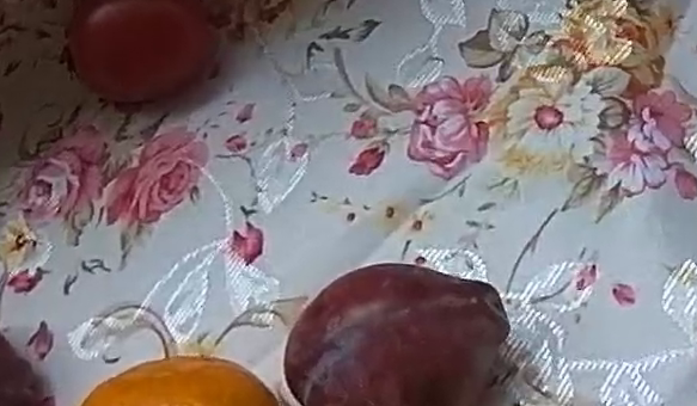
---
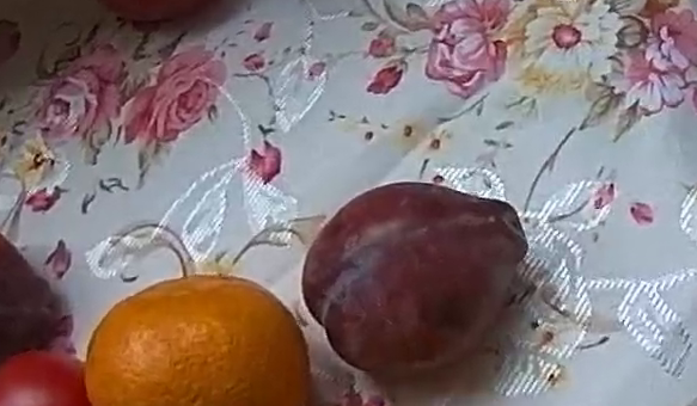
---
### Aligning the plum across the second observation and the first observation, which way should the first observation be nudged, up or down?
Up

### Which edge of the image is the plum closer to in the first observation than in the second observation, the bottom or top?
Bottom

